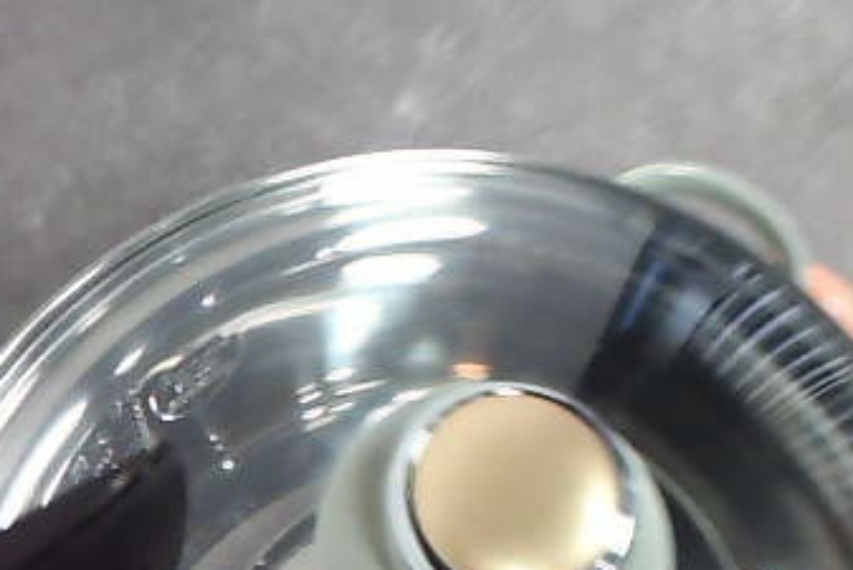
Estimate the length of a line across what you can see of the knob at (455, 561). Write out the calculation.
Actual size ≈ 7.1 cm
Edges: (317, 561), (674, 561)
Size in pixels = 674 − 317 = 357 px
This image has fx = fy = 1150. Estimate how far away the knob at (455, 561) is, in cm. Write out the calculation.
Depth = focal length × actual size ÷ size in pixels = 1150 × 7.1 ÷ 357 = 22.9 cm
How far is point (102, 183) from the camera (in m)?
0.458
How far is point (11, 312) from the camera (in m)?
0.421
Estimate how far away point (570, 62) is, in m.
0.541
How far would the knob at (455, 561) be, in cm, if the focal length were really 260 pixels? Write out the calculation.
Depth = focal length × actual size ÷ size in pixels = 260 × 7.1 ÷ 357 = 5.2 cm
